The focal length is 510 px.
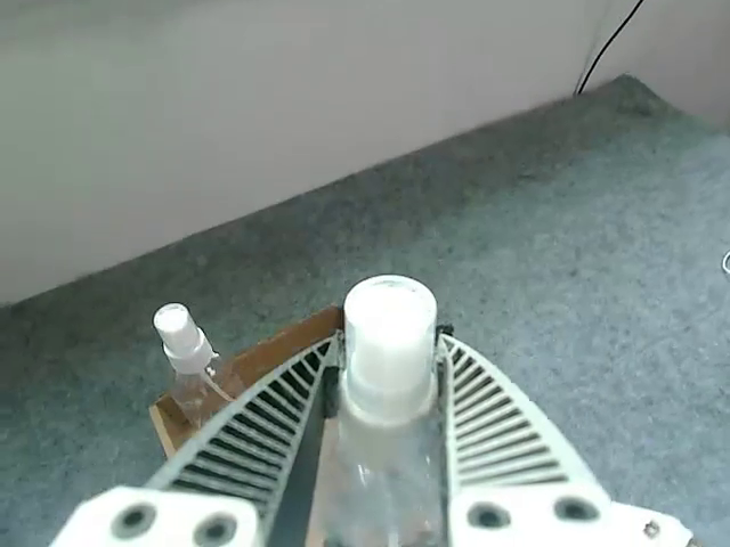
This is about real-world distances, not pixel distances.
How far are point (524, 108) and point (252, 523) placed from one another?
63.4 cm

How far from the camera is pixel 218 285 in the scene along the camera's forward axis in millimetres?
458

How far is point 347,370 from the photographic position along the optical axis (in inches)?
4.88

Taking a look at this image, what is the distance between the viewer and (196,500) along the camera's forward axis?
0.077 m

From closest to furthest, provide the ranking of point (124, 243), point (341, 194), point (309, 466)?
point (309, 466)
point (124, 243)
point (341, 194)

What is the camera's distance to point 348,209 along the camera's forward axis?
0.519 m

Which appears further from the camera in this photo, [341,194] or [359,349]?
[341,194]

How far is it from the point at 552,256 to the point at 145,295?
365mm

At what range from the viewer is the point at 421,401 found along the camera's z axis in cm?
12.2

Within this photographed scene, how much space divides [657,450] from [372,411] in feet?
1.048

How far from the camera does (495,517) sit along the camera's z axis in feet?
0.246

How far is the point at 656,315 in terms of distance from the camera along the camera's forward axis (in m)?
0.427

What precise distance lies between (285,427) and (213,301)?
14.26 inches

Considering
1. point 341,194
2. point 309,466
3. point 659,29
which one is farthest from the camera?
point 659,29

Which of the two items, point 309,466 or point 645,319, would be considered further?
point 645,319

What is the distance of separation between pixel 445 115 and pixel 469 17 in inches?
4.02

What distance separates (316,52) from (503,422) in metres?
0.407

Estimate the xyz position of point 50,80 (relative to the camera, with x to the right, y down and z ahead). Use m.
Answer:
(-0.213, -0.130, 0.350)

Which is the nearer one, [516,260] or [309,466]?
[309,466]

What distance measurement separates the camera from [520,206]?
51.6cm

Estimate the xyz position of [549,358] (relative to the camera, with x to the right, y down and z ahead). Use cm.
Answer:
(14.4, 6.7, 40.2)

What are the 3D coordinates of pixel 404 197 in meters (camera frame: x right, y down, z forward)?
(0.041, -0.077, 0.529)

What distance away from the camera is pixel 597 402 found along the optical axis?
0.377m
